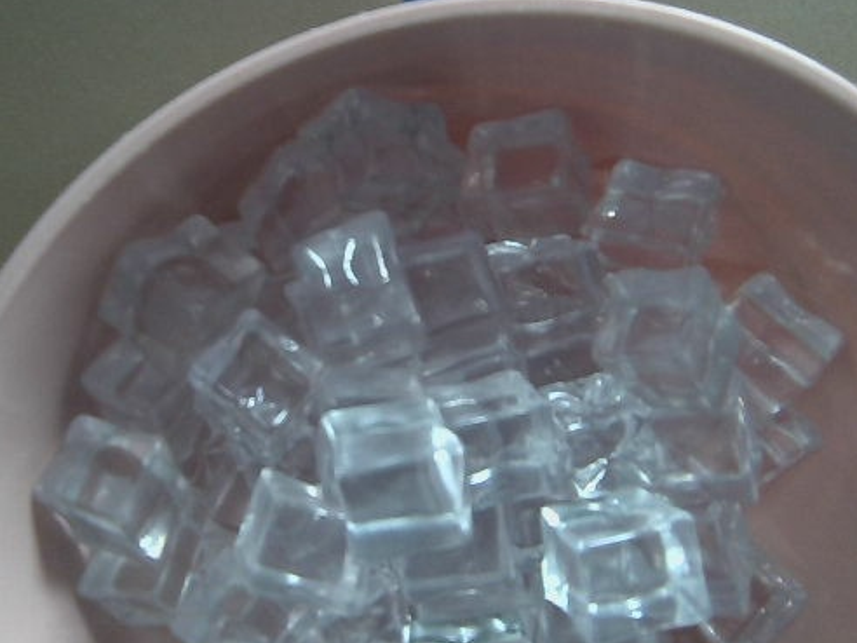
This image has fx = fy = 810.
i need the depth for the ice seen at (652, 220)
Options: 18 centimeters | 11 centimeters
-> 18 centimeters
